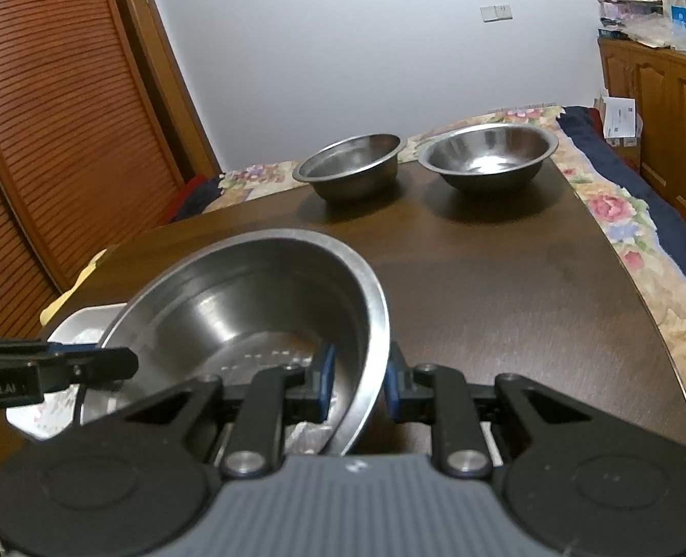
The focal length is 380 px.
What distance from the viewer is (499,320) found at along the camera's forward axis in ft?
0.670

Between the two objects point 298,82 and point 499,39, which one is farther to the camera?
point 298,82

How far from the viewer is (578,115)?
41.70 inches

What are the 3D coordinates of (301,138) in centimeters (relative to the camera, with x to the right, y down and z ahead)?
(-27.0, -87.7, 226.3)

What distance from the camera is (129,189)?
1.162 metres

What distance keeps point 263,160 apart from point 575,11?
2.194 m

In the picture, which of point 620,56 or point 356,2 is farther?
point 356,2

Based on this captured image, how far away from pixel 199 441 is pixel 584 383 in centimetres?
16.8

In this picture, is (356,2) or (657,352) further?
(356,2)

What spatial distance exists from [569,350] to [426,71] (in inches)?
82.67

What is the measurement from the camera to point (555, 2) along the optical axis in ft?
4.598

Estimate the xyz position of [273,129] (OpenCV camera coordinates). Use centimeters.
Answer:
(-44.9, -94.9, 225.9)

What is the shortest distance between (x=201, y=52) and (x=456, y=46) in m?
1.572

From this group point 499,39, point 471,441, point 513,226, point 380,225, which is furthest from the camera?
point 499,39

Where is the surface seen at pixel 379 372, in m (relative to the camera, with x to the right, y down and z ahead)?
(0.011, 0.029, 0.113)

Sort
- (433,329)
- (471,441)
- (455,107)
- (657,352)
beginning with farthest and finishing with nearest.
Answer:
1. (455,107)
2. (433,329)
3. (657,352)
4. (471,441)

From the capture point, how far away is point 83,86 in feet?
3.027

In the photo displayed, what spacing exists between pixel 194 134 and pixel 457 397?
8.368 feet

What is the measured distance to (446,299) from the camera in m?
0.234

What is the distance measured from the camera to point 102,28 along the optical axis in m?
0.950

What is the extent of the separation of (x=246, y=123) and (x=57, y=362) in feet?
7.901

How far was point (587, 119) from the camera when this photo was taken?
104.2 centimetres

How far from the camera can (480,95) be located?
1.875 metres
